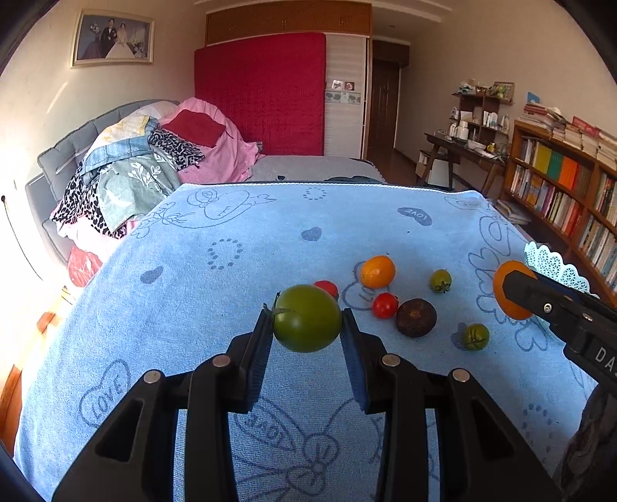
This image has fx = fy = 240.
(1) What's the as-the-crow-flies distance from the dark brown fruit seen at <417, 318> to the desk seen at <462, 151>?
Solution: Around 2038 mm, point to point.
(2) Looking at the green tomato seen at <307, 317>, how wide is it?
Solution: That'd be about 31 mm.
(3) The desk — depth?
Solution: Close to 1545 mm.
(4) How far would I have to move to get from the orange tomato seen at <377, 271> to the green tomato seen at <307, 317> in a straight line?
Solution: Somewhere around 168 mm.
